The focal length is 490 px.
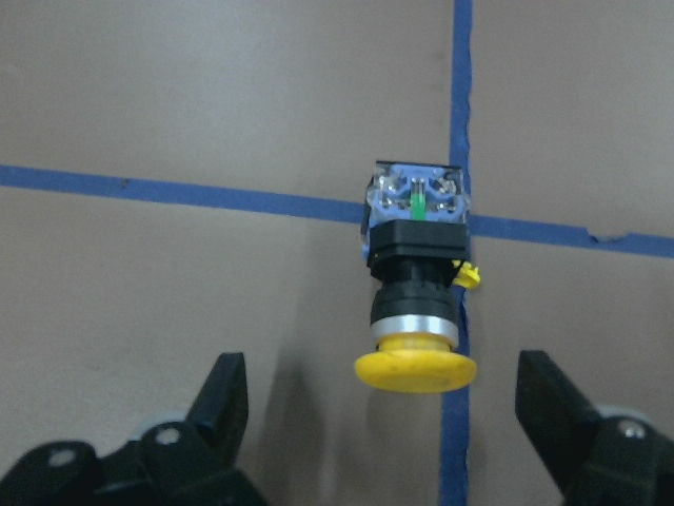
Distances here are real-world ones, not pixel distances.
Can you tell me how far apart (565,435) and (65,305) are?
17.1 cm

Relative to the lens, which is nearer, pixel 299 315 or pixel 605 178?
pixel 299 315

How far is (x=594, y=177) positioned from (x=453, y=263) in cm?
9.4

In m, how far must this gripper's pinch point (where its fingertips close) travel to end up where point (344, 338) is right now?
0.028

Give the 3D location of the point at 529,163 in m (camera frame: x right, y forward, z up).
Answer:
(0.082, 0.220, 0.039)

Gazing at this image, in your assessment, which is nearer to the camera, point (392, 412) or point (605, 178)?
point (392, 412)

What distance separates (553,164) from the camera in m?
0.220

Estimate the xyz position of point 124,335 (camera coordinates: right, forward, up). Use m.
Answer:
(-0.081, 0.180, -0.031)

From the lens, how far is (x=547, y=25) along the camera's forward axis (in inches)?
10.12

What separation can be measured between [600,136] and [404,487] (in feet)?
0.582

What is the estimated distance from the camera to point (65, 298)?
0.605ft

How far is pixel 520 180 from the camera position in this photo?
0.216m

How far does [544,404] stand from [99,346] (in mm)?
149

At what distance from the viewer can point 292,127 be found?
0.222 metres

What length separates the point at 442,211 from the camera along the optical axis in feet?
0.576

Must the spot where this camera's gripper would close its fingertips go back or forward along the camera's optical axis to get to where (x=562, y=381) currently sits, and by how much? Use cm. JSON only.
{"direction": "back", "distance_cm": 3.2}

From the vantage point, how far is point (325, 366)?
0.587ft

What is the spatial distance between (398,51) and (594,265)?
0.136 meters

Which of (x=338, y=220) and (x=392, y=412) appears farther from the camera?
(x=338, y=220)

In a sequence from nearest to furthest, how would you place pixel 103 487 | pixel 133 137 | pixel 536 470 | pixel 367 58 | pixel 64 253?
pixel 103 487 < pixel 536 470 < pixel 64 253 < pixel 133 137 < pixel 367 58

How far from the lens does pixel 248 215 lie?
0.202 metres

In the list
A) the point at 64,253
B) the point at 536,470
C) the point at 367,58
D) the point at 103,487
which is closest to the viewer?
the point at 103,487

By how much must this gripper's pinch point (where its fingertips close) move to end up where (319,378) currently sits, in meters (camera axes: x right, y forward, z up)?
(-0.021, 0.018, -0.007)

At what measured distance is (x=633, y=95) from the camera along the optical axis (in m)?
0.240

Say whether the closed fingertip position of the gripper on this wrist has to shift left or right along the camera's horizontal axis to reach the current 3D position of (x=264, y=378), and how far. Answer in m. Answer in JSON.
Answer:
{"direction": "left", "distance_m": 0.040}

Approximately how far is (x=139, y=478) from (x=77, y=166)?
0.159m

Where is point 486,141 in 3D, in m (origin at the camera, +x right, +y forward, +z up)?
(0.064, 0.224, 0.050)
